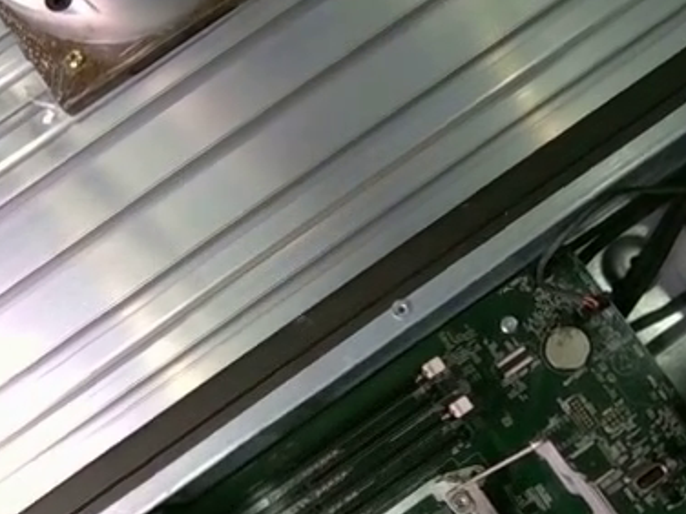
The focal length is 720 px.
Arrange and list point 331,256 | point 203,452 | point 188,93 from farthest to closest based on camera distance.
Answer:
1. point 188,93
2. point 331,256
3. point 203,452

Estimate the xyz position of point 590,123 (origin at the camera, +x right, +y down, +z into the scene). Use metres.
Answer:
(0.064, -0.035, 0.185)

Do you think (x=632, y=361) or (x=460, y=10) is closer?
(x=632, y=361)

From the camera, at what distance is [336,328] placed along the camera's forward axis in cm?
18.2

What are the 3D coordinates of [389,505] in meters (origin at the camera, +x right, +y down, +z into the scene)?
(0.021, 0.111, 0.312)

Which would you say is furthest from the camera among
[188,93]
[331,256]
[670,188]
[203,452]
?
[188,93]

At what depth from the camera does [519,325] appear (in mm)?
322

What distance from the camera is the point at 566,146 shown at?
0.605 feet

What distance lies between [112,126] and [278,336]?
250 mm

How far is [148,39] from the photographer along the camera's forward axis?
392 mm

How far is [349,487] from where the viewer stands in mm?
315

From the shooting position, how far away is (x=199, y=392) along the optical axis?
185 mm

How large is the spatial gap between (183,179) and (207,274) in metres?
0.051

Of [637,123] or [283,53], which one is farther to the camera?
[283,53]

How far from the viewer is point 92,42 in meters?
0.395

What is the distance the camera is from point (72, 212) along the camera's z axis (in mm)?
390

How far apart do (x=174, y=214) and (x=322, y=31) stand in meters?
0.122

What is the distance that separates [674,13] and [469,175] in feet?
0.450

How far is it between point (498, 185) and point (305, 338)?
0.206ft

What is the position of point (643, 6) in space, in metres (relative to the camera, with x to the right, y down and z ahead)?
(0.156, -0.130, 0.372)

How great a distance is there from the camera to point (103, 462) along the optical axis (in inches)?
7.21

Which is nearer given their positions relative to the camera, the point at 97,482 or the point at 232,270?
the point at 97,482

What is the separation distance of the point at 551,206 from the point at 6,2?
0.322m
